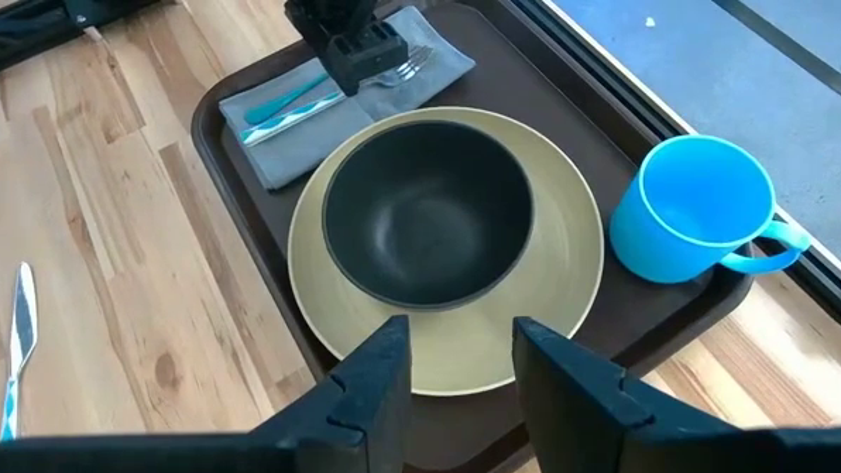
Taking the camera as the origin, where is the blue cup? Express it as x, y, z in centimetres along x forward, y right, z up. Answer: (36.6, 21.4, 3.7)
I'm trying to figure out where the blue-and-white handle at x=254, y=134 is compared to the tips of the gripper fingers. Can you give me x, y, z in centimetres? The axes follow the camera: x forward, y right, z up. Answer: (33.3, -17.6, 13.7)
